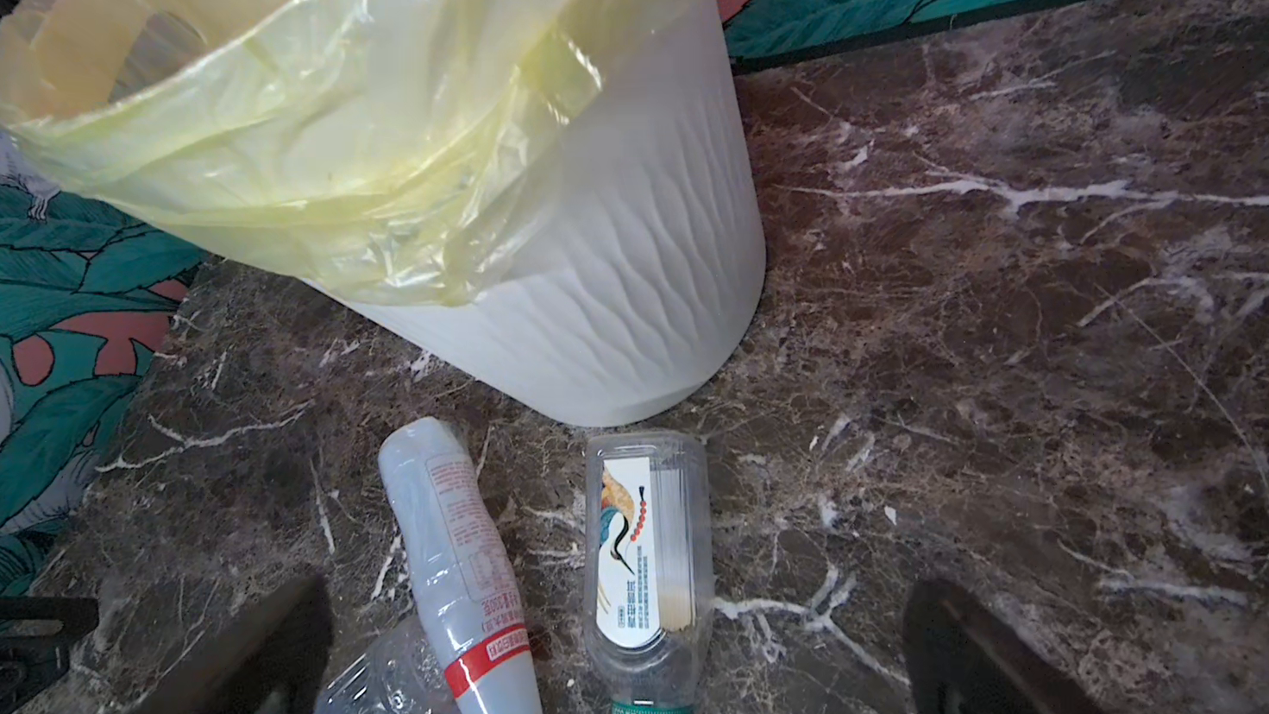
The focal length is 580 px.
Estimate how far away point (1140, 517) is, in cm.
26.0
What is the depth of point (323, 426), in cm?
48.8
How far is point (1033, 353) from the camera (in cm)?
30.6
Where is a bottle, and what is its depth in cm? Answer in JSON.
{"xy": [467, 597], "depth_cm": 31.6}
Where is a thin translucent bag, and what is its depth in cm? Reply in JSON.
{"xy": [300, 64], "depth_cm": 13.7}
